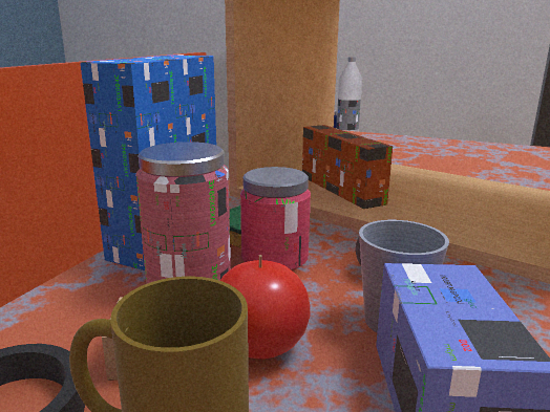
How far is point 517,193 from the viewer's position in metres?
0.731

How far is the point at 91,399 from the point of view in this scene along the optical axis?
0.283 meters

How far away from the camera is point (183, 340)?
29.7cm

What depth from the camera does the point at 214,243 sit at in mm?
450

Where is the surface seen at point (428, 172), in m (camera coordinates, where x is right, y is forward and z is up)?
(0.264, 0.834, 0.058)

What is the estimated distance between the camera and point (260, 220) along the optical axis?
49.4cm

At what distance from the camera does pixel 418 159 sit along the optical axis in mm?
978

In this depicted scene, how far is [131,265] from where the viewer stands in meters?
0.524

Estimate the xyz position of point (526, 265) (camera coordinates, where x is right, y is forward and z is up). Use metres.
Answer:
(0.264, 0.516, -0.063)

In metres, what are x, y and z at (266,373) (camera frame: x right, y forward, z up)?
(-0.007, 0.367, -0.129)

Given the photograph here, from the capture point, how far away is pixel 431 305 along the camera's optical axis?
31.9 cm

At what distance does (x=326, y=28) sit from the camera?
0.848 metres
